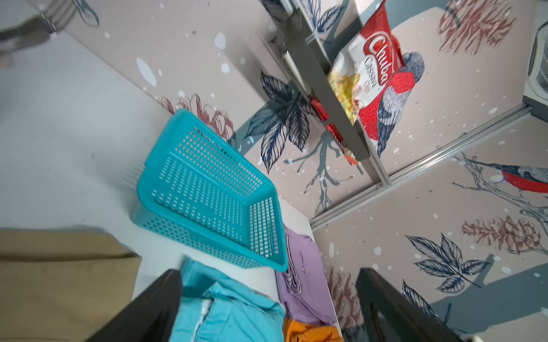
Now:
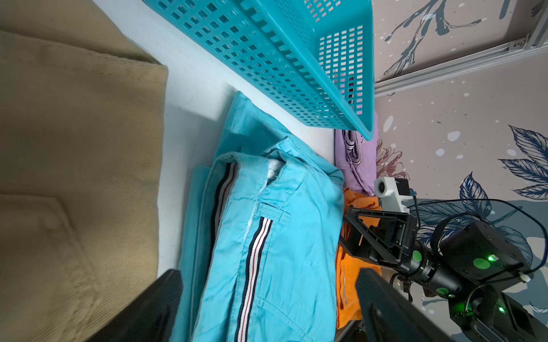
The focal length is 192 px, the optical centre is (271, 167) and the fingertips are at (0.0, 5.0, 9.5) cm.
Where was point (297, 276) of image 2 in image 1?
out of view
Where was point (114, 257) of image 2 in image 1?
out of view
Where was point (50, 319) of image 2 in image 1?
out of view
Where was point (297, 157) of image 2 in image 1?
[227, 295]
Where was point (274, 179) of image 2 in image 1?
[207, 314]
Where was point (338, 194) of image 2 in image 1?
[271, 324]
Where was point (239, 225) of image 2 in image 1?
out of view
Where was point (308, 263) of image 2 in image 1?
out of view
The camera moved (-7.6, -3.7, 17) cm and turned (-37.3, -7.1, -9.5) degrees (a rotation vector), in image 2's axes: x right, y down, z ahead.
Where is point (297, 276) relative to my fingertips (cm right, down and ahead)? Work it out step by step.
Same point in image 1: out of view, so can't triangulate
Depth by eye ≈ 24.5 cm
Right of the camera ≈ 3.4 cm
Down from the camera ≈ 13.1 cm
From the fingertips = (right, down, depth) − fingertips = (3.4, 13.1, 24.5) − (0.0, 5.0, 9.5) = (3.4, 8.1, 15.0) cm
Between the fingers? no
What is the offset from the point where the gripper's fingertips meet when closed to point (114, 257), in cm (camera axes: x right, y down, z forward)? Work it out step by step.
Same point in image 1: out of view, so can't triangulate
Depth by eye ≈ 12.0 cm
Right of the camera ≈ -9.8 cm
Down from the camera ≈ 5.3 cm
From the fingertips = (right, down, depth) − fingertips = (-9.8, 5.3, 12.0) − (0.0, 5.0, 9.5) = (-9.8, 0.3, 2.5) cm
Between the fingers? no
